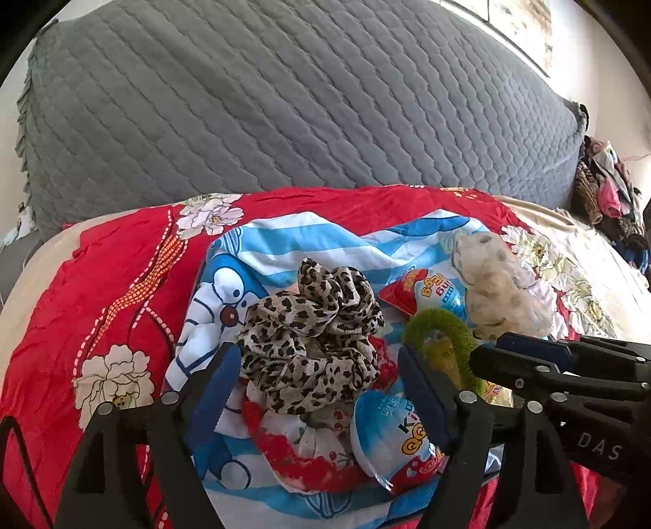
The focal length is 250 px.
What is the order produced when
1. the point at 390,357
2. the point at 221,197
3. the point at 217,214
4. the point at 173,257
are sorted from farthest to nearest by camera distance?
the point at 221,197 > the point at 217,214 > the point at 173,257 > the point at 390,357

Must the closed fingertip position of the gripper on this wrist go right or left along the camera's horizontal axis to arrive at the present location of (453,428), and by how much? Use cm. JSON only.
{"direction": "right", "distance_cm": 4.3}

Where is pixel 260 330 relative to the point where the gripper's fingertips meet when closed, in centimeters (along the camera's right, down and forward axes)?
(-3.4, -0.6, 0.4)

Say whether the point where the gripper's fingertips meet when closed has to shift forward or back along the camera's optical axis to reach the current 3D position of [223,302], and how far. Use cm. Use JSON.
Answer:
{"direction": "forward", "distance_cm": 5.6}

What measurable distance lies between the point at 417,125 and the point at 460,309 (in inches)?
18.78

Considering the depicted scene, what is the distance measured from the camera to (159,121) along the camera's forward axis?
32.0 centimetres

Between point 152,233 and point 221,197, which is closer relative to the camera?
point 152,233

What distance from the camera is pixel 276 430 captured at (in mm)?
114

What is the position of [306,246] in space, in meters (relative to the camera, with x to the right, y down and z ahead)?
(-0.013, -0.026, 0.202)

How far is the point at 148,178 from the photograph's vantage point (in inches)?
14.57

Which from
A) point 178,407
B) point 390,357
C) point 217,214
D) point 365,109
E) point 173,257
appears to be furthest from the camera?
point 365,109

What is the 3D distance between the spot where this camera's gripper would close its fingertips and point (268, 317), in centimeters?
3.2

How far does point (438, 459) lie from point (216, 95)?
54.1 cm

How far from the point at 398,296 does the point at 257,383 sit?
0.134 m

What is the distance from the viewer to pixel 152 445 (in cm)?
4.7

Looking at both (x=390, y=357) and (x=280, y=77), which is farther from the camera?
(x=280, y=77)

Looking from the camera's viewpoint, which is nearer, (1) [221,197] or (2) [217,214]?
(2) [217,214]

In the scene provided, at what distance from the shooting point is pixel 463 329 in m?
0.143

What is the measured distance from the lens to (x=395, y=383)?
0.147 metres

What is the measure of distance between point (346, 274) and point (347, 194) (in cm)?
28.3

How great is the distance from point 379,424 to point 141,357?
0.189 m

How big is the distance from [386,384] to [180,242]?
278 mm

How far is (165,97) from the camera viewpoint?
0.298 meters

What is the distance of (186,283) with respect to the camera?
0.228 meters

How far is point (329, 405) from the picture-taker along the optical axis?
137 mm

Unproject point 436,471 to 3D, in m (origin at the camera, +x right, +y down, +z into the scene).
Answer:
(0.060, 0.100, 0.092)

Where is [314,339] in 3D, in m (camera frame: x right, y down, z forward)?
(-0.004, 0.036, 0.148)
